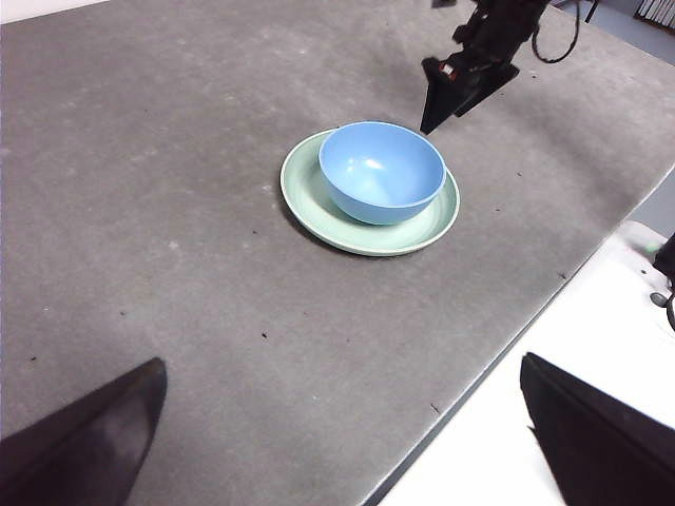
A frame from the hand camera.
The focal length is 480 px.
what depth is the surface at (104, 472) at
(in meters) 0.096m
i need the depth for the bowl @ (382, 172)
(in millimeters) 556mm
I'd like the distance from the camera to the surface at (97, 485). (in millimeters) 94mm
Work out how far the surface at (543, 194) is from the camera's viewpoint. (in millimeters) 595mm
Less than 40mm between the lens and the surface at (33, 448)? no
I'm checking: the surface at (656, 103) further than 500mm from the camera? yes
